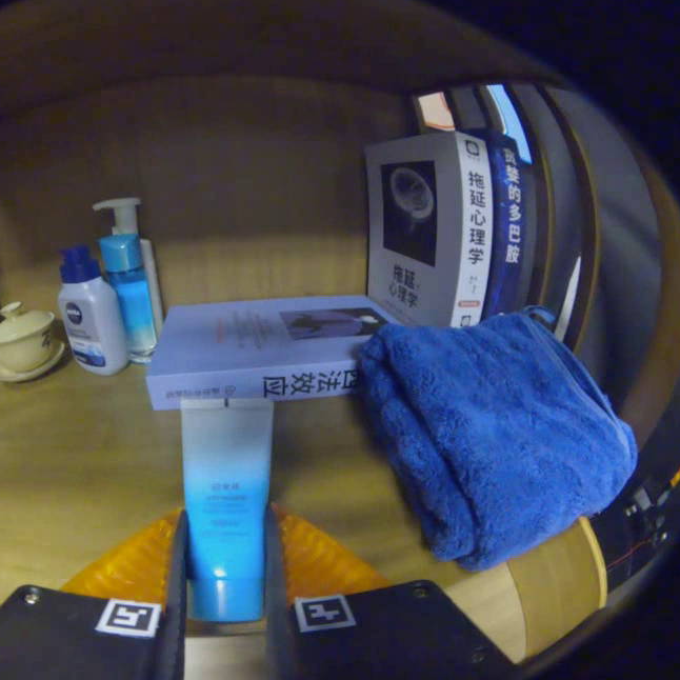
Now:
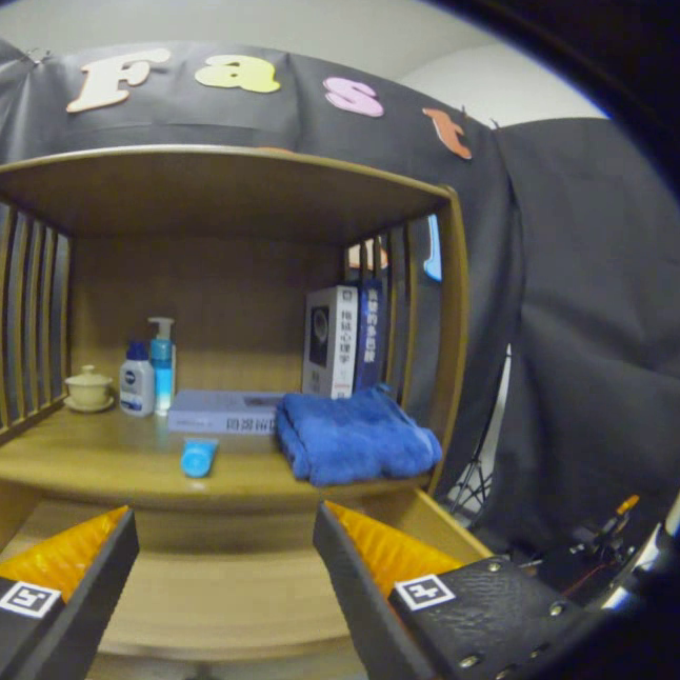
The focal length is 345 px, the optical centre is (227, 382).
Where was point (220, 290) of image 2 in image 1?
[213, 139]
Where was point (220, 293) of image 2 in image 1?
[214, 144]
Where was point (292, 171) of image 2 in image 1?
out of view
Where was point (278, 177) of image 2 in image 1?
out of view
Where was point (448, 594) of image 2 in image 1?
on the gripper
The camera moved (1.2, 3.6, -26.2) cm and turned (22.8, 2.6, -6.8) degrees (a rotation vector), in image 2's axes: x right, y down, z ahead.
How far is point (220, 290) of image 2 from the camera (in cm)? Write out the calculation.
Match in image 1: (213, 139)
Lens distortion: too large to triangulate
Depth by eye ≈ 62.7 cm
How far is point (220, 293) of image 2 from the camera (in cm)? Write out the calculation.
Match in image 1: (214, 144)
Lens distortion: too large to triangulate
Depth by eye ≈ 62.8 cm
